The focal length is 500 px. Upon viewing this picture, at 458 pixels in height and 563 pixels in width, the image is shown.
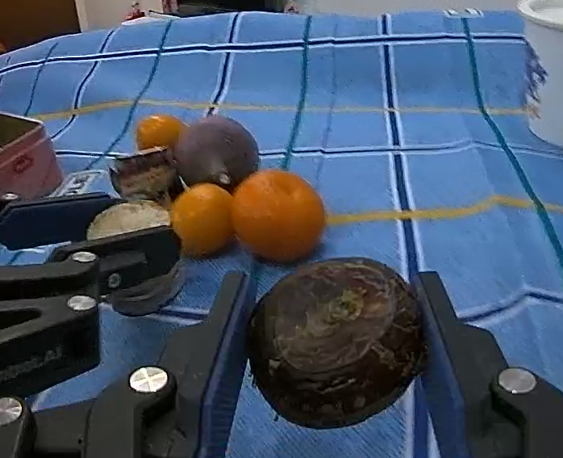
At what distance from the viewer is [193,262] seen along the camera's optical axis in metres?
0.262

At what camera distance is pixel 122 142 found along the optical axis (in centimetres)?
40.4

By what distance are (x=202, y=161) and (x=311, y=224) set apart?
8.2 centimetres

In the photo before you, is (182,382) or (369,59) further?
(369,59)

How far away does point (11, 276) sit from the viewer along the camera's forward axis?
12.2cm

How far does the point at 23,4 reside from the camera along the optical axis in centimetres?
367.9

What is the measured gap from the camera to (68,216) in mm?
191

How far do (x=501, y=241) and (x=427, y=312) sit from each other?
0.151 metres

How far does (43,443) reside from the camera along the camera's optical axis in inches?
2.75

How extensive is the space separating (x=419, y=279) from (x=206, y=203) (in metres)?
0.164

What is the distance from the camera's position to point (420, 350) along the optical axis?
0.099m

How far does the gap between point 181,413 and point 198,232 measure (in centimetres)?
18.1

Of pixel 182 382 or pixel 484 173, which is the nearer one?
pixel 182 382

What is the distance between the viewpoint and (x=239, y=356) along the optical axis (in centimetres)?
10.3

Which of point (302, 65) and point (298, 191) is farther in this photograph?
point (302, 65)

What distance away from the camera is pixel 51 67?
50.3cm

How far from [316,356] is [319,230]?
152 mm

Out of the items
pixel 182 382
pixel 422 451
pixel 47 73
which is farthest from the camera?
pixel 47 73

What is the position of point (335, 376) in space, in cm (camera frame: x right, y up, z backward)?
(1.0, -2.9, -9.4)

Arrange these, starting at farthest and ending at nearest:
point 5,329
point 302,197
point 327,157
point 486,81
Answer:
point 486,81, point 327,157, point 302,197, point 5,329

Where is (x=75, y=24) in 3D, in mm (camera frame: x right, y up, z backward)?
(-1978, 1829, -4074)

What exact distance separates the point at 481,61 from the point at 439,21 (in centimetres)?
6.0

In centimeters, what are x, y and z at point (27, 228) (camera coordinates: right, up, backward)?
(-10.0, -0.3, -17.7)
